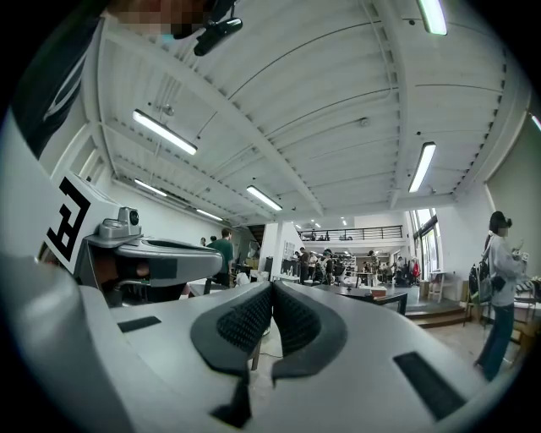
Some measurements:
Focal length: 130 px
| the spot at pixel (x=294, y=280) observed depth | 383 cm. |
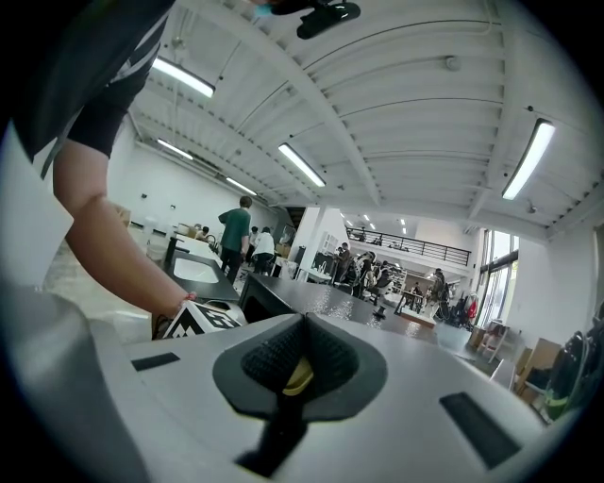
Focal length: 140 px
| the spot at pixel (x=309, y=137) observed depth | 214 cm. |
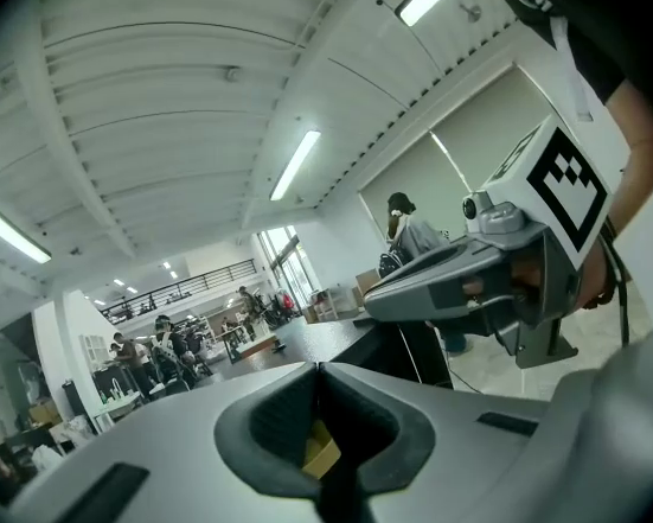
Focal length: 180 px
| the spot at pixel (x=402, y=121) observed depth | 258 cm. |
